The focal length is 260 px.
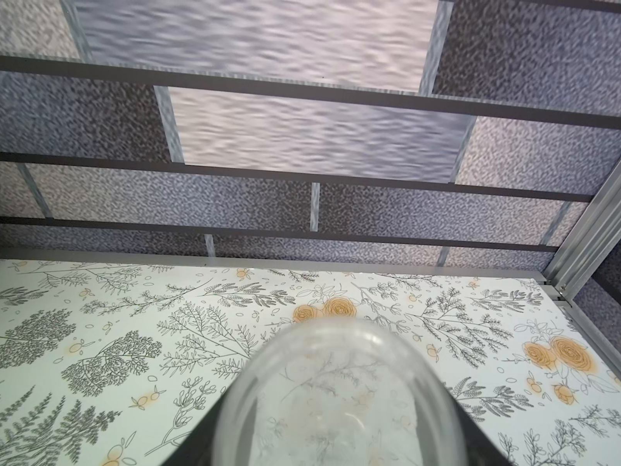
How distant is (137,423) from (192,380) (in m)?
0.044

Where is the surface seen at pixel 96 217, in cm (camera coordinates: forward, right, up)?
(38.5, -29.2, 2.0)

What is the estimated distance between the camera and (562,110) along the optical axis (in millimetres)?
286

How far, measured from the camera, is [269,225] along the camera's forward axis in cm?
38.6

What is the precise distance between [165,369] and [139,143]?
241 millimetres

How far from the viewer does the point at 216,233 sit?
395 mm

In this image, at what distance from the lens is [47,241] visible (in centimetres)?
40.6

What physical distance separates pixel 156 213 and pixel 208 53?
20.7cm

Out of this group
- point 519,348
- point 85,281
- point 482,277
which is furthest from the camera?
point 482,277

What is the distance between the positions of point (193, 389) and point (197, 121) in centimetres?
26.3

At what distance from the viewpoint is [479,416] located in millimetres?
222

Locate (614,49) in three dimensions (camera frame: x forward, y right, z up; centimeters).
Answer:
(25.2, 32.5, 18.3)

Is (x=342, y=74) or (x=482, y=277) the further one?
(x=482, y=277)

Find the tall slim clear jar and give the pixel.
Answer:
[339, 403]

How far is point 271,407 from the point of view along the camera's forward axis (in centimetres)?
6.2

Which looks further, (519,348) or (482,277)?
(482,277)

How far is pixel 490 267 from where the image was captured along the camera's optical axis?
41.1cm

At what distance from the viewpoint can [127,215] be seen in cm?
38.2
